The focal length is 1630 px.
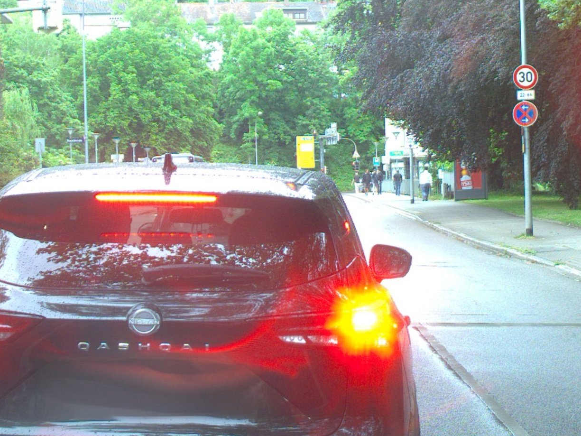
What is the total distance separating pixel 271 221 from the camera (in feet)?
17.0

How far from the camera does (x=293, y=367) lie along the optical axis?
5111 millimetres

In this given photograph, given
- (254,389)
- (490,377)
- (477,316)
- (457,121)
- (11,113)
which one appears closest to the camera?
(254,389)

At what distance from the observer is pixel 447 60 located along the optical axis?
5623 centimetres

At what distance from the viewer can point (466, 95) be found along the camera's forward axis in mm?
58013

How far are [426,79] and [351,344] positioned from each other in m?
51.1

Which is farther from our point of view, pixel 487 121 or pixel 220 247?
pixel 487 121

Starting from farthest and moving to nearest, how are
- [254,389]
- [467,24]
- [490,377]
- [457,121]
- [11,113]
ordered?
1. [11,113]
2. [457,121]
3. [467,24]
4. [490,377]
5. [254,389]

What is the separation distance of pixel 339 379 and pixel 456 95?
163 feet

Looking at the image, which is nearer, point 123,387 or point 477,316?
point 123,387

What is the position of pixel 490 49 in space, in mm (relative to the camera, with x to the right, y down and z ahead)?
(6184, -5190, 50287)

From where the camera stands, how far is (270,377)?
5127 mm

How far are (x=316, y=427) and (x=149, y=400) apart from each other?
536 millimetres

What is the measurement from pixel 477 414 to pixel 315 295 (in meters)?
5.97

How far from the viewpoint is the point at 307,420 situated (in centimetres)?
522

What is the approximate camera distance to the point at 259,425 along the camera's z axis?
518 cm

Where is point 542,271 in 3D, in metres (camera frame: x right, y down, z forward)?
(4.18, 0.89, 26.97)

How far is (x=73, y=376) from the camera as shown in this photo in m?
5.03

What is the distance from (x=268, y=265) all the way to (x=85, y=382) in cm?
68

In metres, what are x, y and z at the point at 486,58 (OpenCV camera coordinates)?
(6.11, -4.92, 50.49)

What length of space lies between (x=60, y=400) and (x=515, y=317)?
1420 centimetres

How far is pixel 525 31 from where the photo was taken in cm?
4253

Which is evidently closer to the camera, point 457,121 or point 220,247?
point 220,247
